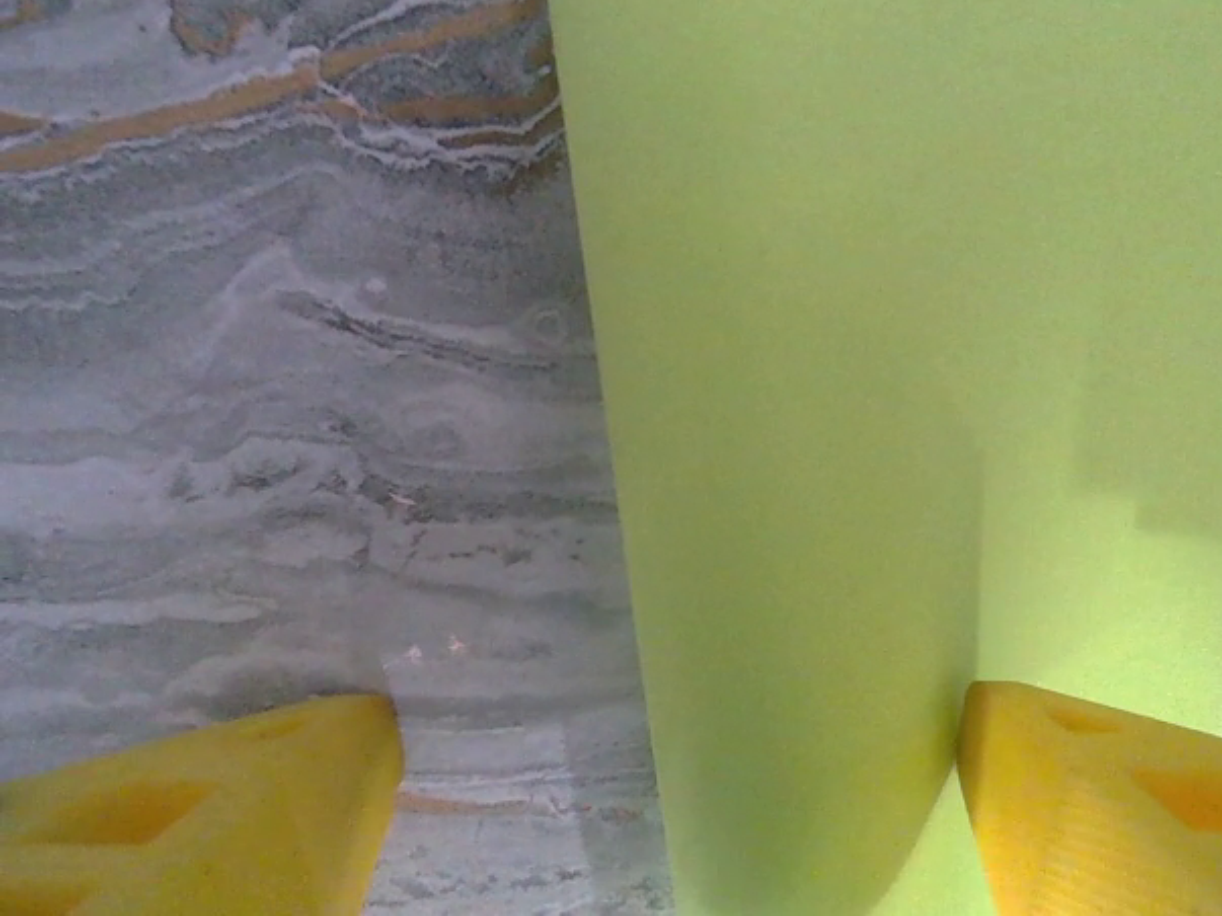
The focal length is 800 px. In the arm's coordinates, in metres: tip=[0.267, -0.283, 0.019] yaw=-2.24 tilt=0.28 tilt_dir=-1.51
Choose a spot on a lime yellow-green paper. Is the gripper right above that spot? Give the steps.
Lime yellow-green paper: at (929, 207)
Where the gripper would land: (666, 721)
Error right in the picture ≈ 0.026 m
Error up in the picture ≈ 0.059 m
Picture right, in the arm's axes = (cos(yaw), sin(yaw)) = (cos(-2.24), sin(-2.24)) = (-0.620, -0.784)
Picture up, in the arm's axes = (-sin(yaw), cos(yaw)) = (0.784, -0.620)
Move = error right × picture right + error up × picture up = 0.026 × (-0.620, -0.784) + 0.059 × (0.784, -0.620) = (0.030, -0.057) m
Goal = tip + move = (0.267, -0.283) + (0.030, -0.057) = (0.297, -0.340) m
Length of the move = √(0.030² + (-0.057)²) = 0.064 m
Lined up (within 0.02 m)? 0.064 ≥ 0.02, so no
